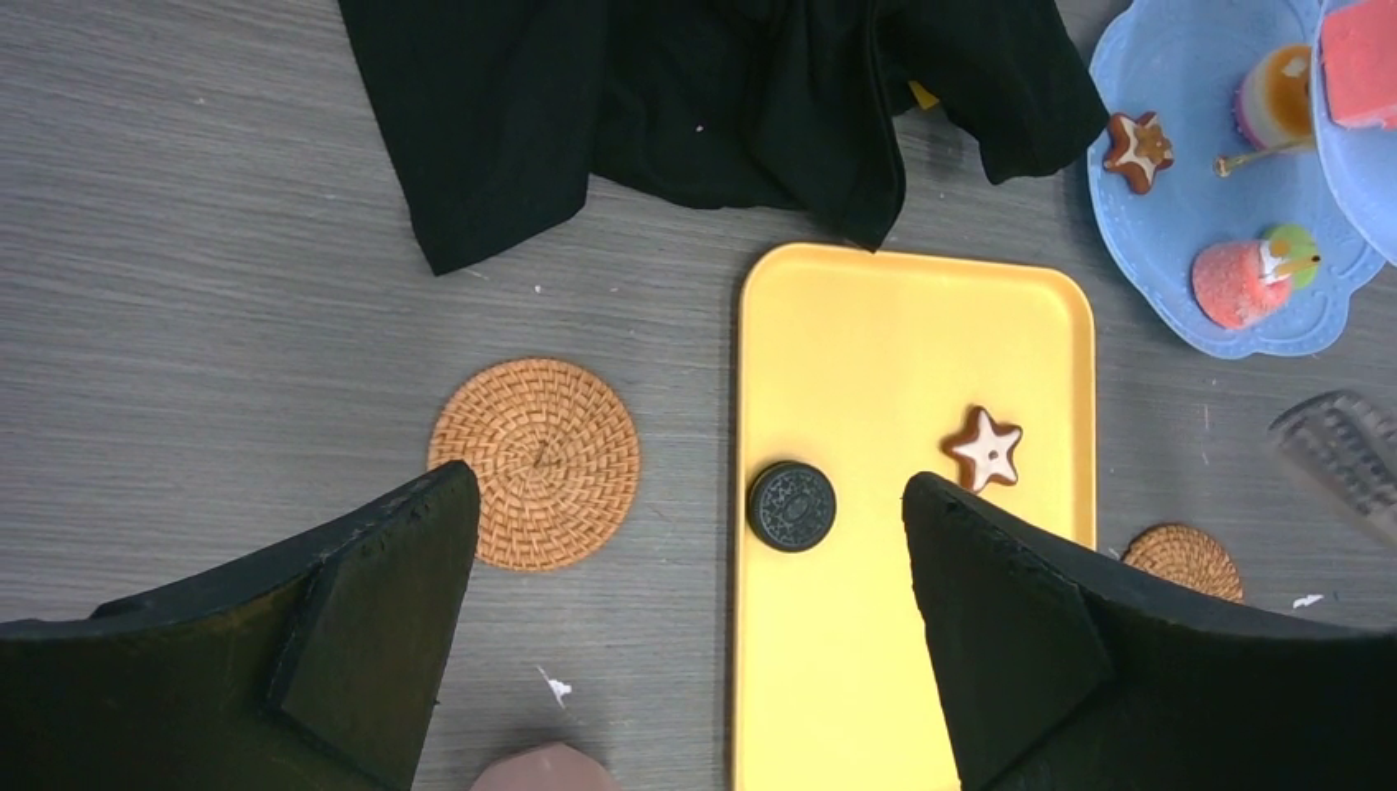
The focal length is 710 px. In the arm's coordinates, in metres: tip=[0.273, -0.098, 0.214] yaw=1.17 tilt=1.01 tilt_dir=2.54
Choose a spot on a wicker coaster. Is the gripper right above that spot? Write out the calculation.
Wicker coaster: at (536, 424)
Where the gripper would land: (566, 478)
Offset right in the picture: about -0.014 m
Offset up in the picture: about 0.026 m
Picture right, in the arm's axes = (cos(yaw), sin(yaw)) = (cos(1.17), sin(1.17)) = (0.390, 0.921)
Picture up, in the arm's axes = (-sin(yaw), cos(yaw)) = (-0.921, 0.390)
Move = offset right * picture right + offset up * picture up = -0.014 * (0.390, 0.921) + 0.026 * (-0.921, 0.390) = (-0.029, -0.003) m
Goal = tip + move = (0.273, -0.098) + (-0.029, -0.003) = (0.244, -0.101) m
Length of the move = sqrt((-0.029)^2 + (-0.003)^2) = 0.029 m
Lined up (within 0.02 m)? 0.029 >= 0.02, so no
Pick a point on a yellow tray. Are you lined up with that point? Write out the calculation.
Yellow tray: at (890, 338)
Where the gripper would land: (566, 478)
Offset right in the picture: about 0.172 m
Offset up in the picture: about 0.075 m
Picture right, in the arm's axes = (cos(yaw), sin(yaw)) = (cos(1.17), sin(1.17)) = (0.390, 0.921)
Picture up, in the arm's axes = (-sin(yaw), cos(yaw)) = (-0.921, 0.390)
Move = offset right * picture right + offset up * picture up = 0.172 * (0.390, 0.921) + 0.075 * (-0.921, 0.390) = (-0.002, 0.188) m
Goal = tip + move = (0.273, -0.098) + (-0.002, 0.188) = (0.271, 0.090) m
Length of the move = sqrt((-0.002)^2 + 0.188^2) = 0.188 m
Lined up (within 0.02 m)? 0.188 >= 0.02, so no
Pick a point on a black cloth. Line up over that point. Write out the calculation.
Black cloth: at (720, 102)
Where the gripper would land: (566, 478)
Offset right in the picture: about 0.066 m
Offset up in the picture: about 0.180 m
Picture right, in the arm's axes = (cos(yaw), sin(yaw)) = (cos(1.17), sin(1.17)) = (0.390, 0.921)
Picture up, in the arm's axes = (-sin(yaw), cos(yaw)) = (-0.921, 0.390)
Move = offset right * picture right + offset up * picture up = 0.066 * (0.390, 0.921) + 0.180 * (-0.921, 0.390) = (-0.140, 0.131) m
Goal = tip + move = (0.273, -0.098) + (-0.140, 0.131) = (0.133, 0.033) m
Length of the move = sqrt((-0.140)^2 + 0.131^2) = 0.192 m
Already lined up (within 0.02 m)? 0.192 >= 0.02, so no
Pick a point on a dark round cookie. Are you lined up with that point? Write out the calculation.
Dark round cookie: at (793, 493)
Where the gripper would land: (566, 478)
Offset right in the picture: about 0.111 m
Offset up in the picture: about -0.007 m
Picture right, in the arm's axes = (cos(yaw), sin(yaw)) = (cos(1.17), sin(1.17)) = (0.390, 0.921)
Picture up, in the arm's axes = (-sin(yaw), cos(yaw)) = (-0.921, 0.390)
Move = offset right * picture right + offset up * picture up = 0.111 * (0.390, 0.921) + (-0.007) * (-0.921, 0.390) = (0.050, 0.100) m
Goal = tip + move = (0.273, -0.098) + (0.050, 0.100) = (0.323, 0.002) m
Length of the move = sqrt(0.050^2 + 0.100^2) = 0.112 m
Lined up (within 0.02 m)? 0.112 >= 0.02, so no
